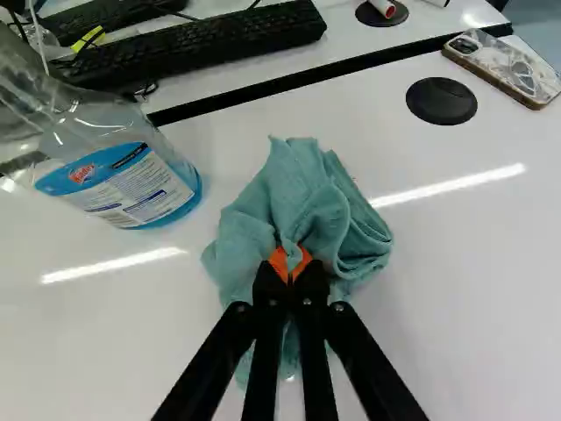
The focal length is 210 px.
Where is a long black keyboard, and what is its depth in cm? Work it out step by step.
Pixel: (193, 48)
Endpoints: (67, 75), (321, 15)
Apparent size = √((321 − 67)² + (75 − 15)²) = 261 px
Actual size ≈ 43.6 cm
Depth = focal length × actual size ÷ apparent size = 210 × 43.6 ÷ 261 = 35.1 cm
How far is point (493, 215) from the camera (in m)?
0.22
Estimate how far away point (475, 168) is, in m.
0.24
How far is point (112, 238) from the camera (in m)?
0.25
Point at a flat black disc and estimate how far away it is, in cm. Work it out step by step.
Pixel: (440, 101)
Endpoints: (406, 101), (477, 101)
Apparent size = 477 − 406 = 71 px
Actual size ≈ 9.1 cm
Depth = focal length × actual size ÷ apparent size = 210 × 9.1 ÷ 71 = 26.9 cm
